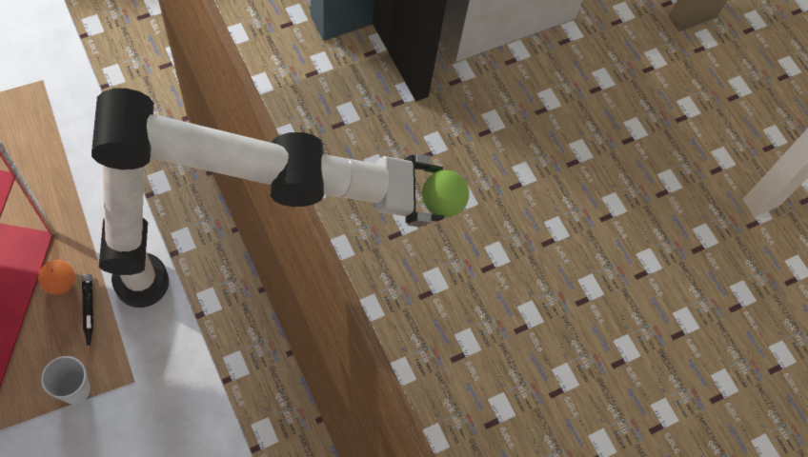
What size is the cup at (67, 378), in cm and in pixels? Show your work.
True size ≈ 8.0 cm
Edges: (44, 368), (89, 388)
Size in pixels = √((89 − 44)² + (388 − 368)²) = 49 px
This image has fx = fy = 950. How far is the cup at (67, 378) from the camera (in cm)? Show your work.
Depth = focal length × true size / size in pixels = 950 × 8.0 / 49 = 155.1 cm
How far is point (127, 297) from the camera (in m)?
1.659
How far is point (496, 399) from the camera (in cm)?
257.9
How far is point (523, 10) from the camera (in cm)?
293.6
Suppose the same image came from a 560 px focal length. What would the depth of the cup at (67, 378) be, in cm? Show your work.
Depth = focal length × true size / size in pixels = 560 × 8.0 / 49 = 91.4 cm
